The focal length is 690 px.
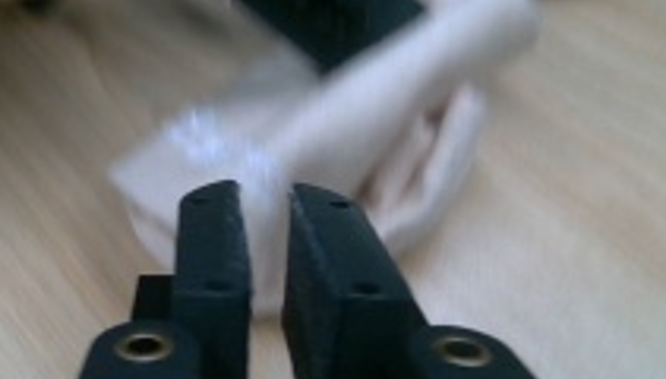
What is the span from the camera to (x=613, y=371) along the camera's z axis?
0.141 m

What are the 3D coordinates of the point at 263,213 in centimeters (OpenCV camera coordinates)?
(-1.2, 0.4, 11.2)

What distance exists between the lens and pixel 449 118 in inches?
5.77

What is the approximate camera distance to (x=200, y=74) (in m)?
0.180

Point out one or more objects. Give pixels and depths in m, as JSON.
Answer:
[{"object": "cloth", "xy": [392, 77], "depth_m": 0.127}]

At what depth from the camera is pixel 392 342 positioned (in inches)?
2.83

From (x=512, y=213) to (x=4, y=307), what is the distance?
113 mm

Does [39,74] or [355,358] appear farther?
[39,74]

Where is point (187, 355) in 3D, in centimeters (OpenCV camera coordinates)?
(-1.3, 1.5, 6.0)

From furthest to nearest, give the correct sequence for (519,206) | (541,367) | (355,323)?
(519,206), (541,367), (355,323)

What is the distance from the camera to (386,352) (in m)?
0.072

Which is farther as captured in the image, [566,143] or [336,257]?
[566,143]

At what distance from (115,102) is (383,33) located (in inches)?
2.96

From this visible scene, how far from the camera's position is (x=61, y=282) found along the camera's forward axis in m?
0.142

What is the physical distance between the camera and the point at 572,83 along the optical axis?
185mm

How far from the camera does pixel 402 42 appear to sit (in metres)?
0.134

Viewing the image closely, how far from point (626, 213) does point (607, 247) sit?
0.035ft

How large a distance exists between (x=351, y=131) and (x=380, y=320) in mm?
52
